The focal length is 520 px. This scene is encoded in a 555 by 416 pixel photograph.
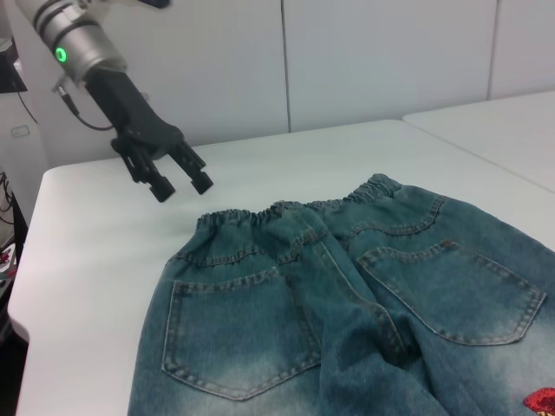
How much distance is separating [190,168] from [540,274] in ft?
1.133

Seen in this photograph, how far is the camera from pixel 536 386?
1.085ft

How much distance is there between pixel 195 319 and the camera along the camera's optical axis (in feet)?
1.354

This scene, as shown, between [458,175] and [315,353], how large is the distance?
15.01 inches

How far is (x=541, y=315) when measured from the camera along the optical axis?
390mm

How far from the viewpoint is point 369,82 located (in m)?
0.883

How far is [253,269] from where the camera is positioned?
0.469m

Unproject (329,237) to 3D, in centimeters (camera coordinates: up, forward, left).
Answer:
(-2.6, 48.6, -4.3)

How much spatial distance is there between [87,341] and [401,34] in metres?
0.686

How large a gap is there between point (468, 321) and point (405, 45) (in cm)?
60.0

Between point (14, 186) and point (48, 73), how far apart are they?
78.5 cm

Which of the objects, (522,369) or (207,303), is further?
(207,303)

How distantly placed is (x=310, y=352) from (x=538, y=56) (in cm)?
81.3

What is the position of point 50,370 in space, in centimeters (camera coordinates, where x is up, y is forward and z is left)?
(-11.6, 38.2, 16.7)

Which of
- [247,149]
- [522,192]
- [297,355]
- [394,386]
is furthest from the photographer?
[247,149]

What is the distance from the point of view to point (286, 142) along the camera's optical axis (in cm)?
83.9

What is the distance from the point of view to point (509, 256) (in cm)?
45.0

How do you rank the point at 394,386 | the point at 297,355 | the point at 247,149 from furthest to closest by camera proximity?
1. the point at 247,149
2. the point at 297,355
3. the point at 394,386

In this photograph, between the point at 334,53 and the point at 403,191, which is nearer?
the point at 403,191

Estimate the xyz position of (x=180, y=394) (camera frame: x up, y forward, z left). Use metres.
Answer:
(-0.120, 0.342, 0.066)

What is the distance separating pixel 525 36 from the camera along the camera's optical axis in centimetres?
91.9

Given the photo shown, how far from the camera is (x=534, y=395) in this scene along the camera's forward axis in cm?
32.4

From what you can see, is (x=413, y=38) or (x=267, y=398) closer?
(x=267, y=398)
